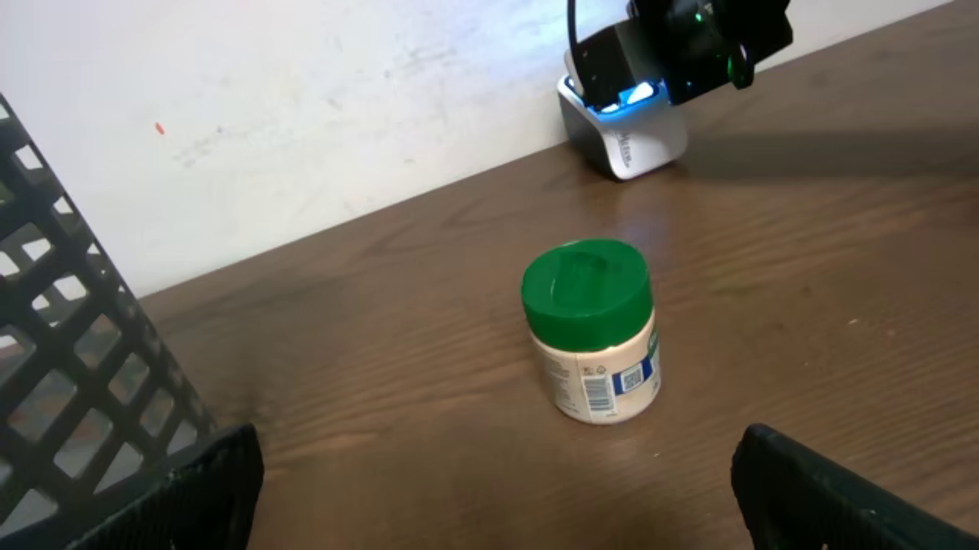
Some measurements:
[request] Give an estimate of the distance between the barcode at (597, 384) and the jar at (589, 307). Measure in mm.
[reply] Roughly 46 millimetres.
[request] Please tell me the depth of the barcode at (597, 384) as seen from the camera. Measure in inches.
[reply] Roughly 10.1 inches.
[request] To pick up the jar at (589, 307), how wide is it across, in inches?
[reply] Roughly 2.4 inches.
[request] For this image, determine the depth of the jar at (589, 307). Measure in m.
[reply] Roughly 0.237 metres.
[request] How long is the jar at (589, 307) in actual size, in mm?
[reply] Roughly 100 millimetres.
